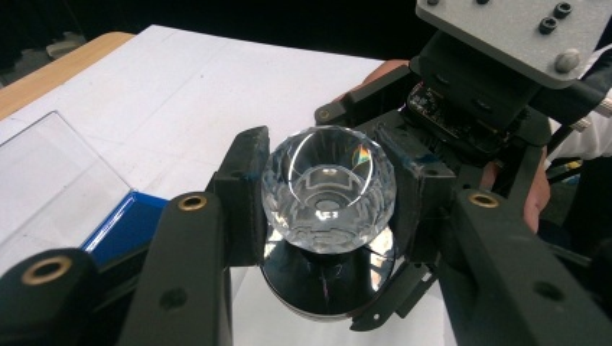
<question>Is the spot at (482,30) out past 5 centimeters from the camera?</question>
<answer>yes</answer>
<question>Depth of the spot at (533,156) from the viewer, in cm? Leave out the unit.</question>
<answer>13.8</answer>
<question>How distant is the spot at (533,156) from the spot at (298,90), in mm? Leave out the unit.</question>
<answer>317</answer>
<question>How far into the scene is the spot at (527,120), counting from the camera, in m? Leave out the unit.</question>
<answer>0.144</answer>
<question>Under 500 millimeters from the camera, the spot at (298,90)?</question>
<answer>yes</answer>
